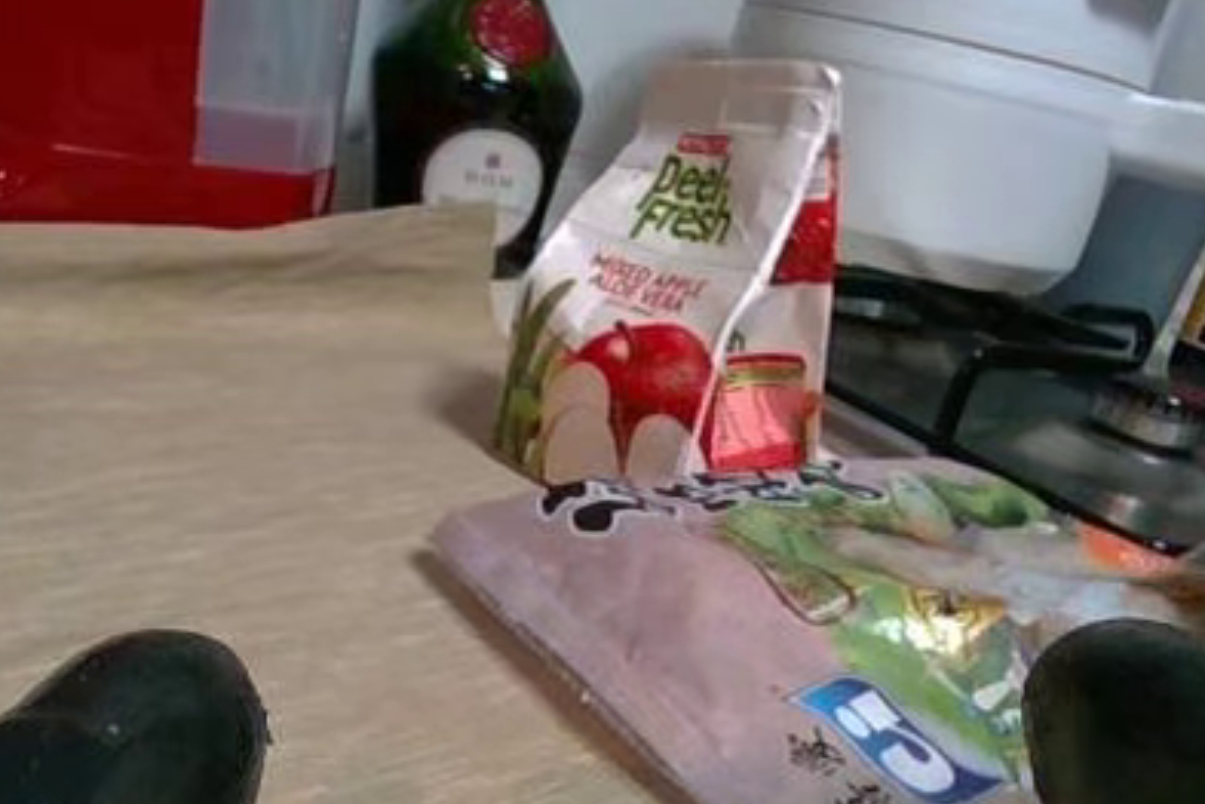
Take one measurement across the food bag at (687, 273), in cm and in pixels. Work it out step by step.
Physical size ≈ 7.5 cm
Opposite edges: (535, 262), (831, 284)
Apparent size = sqrt((831 - 535)^2 + (284 - 262)^2) = 297 px
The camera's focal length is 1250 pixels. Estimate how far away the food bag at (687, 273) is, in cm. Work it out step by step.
Depth = focal length * physical size / apparent size = 1250 * 7.5 / 297 = 31.6 cm
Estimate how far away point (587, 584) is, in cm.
23.1
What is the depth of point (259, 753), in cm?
9.7
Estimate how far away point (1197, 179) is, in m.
0.529
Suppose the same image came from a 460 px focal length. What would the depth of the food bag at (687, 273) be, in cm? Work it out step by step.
Depth = focal length * physical size / apparent size = 460 * 7.5 / 297 = 11.6 cm
